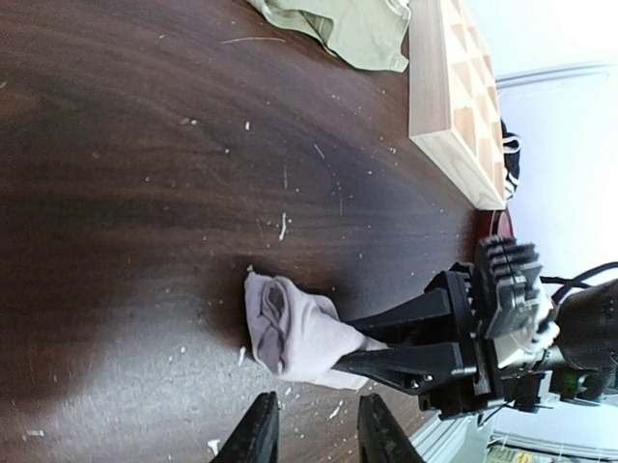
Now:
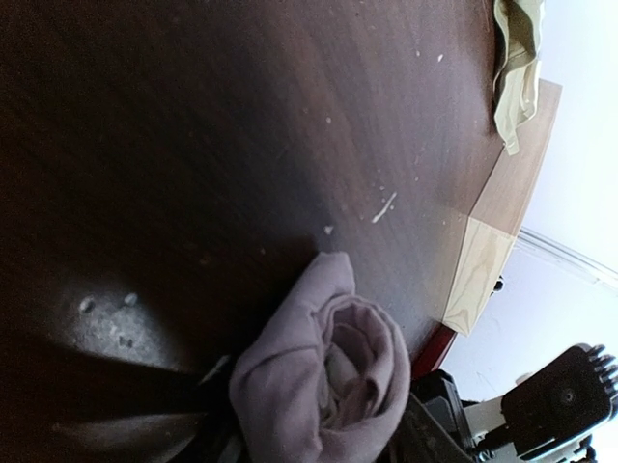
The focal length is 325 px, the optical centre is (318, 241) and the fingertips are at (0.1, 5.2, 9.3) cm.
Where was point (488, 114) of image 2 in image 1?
[349, 69]
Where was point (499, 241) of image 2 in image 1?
[445, 138]
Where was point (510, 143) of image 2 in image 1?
[394, 64]
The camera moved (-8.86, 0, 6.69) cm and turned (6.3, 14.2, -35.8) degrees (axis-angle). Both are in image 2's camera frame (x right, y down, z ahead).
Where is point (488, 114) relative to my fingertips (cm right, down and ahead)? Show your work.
In image 1: (349, 69)
Lens distortion: too large to triangulate
Estimated depth: about 20.1 cm
Right of the camera: about 12.3 cm
Down from the camera: about -9.2 cm
Offset = (right, down, depth) - fingertips = (12.3, -9.2, 20.1) - (0.1, 5.2, 9.3) = (12.2, -14.4, 10.8) cm
Is that point where the fingertips would close? no
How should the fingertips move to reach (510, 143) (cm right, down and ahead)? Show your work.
In image 1: (394, 64)
Lens distortion: too large to triangulate
Estimated depth: about 24.2 cm
Right of the camera: about 16.8 cm
Down from the camera: about -8.6 cm
Offset = (right, down, depth) - fingertips = (16.8, -8.6, 24.2) - (0.1, 5.2, 9.3) = (16.7, -13.8, 14.9) cm
Is that point where the fingertips would close? no
